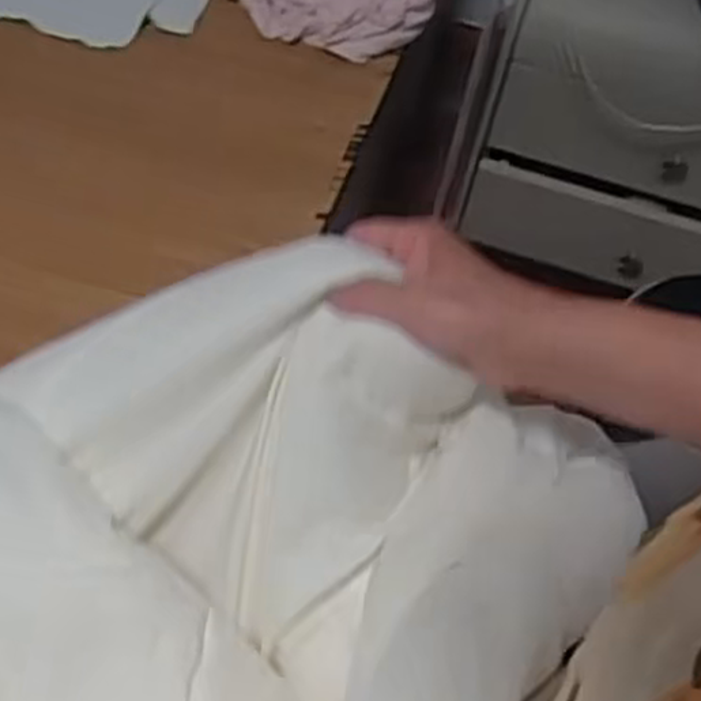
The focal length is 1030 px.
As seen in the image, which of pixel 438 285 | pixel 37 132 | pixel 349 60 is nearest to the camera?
pixel 438 285

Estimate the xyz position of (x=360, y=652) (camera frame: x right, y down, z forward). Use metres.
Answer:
(0.003, 0.148, 0.529)

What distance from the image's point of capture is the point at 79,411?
562 mm

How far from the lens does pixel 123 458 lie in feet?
1.852

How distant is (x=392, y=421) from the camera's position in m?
0.568

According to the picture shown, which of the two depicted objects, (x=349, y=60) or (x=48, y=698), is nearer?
(x=48, y=698)

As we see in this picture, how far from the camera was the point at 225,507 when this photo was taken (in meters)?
0.565

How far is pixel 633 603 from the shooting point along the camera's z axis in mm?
359

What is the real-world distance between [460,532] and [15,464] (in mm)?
240

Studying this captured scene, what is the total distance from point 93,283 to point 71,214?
0.088 m

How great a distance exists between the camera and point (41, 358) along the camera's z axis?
1.863ft

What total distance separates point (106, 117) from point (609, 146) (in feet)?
1.854

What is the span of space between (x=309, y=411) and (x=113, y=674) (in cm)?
17.2

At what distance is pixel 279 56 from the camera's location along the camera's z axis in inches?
39.19

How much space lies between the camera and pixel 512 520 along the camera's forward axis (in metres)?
0.565

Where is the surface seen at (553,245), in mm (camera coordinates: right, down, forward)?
(240, -128, 1254)

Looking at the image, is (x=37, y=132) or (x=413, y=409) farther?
(x=37, y=132)

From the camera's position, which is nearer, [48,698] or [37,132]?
[48,698]

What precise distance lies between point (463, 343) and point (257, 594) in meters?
0.176

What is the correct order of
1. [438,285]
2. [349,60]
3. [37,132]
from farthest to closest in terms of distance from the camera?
1. [349,60]
2. [37,132]
3. [438,285]

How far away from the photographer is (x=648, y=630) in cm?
34.5

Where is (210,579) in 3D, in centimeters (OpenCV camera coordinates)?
(-7.7, 12.2, 56.5)

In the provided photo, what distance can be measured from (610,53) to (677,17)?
0.081m
